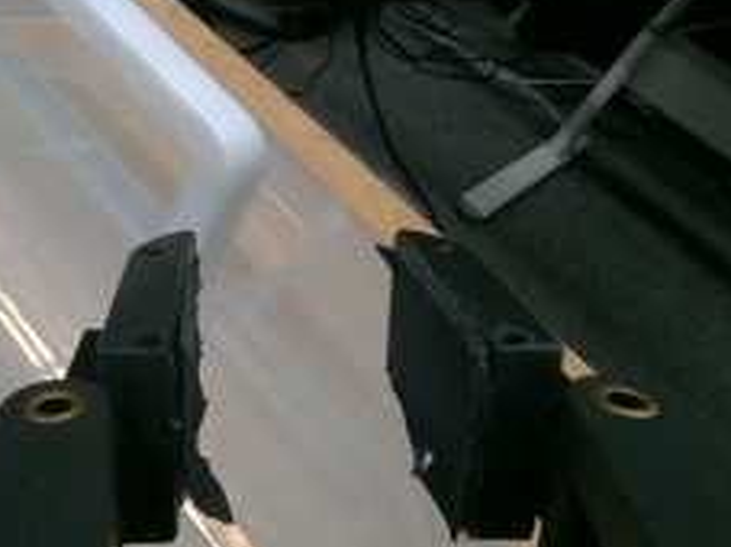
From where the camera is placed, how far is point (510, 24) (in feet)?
6.856

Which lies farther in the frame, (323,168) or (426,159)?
(426,159)

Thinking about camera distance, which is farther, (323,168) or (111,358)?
(323,168)

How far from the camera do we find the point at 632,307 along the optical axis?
1.589 metres

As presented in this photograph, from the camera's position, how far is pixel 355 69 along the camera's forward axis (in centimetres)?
174.5

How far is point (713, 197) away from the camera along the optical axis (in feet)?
6.343

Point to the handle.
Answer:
[104,30]

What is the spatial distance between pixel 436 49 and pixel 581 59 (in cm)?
43.3

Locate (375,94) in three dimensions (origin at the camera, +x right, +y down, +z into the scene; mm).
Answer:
(18, -432, 1705)

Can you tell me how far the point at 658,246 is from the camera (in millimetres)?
1741

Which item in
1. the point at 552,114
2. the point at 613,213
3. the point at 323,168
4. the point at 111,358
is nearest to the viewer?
the point at 111,358

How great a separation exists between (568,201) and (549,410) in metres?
1.712

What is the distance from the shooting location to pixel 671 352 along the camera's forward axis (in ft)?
5.095

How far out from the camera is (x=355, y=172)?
0.524 metres

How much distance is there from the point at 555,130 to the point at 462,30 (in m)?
0.401

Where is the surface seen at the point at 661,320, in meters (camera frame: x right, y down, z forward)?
(0.603, 0.094, 1.598)

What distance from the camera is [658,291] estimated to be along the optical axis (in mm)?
1651

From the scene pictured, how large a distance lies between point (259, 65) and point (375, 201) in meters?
1.222
